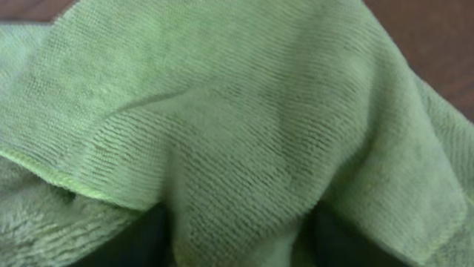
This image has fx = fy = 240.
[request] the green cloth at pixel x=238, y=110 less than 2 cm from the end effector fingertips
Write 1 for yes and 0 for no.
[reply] 0
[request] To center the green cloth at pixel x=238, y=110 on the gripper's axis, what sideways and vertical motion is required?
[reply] right by 0.1 cm, up by 3.9 cm
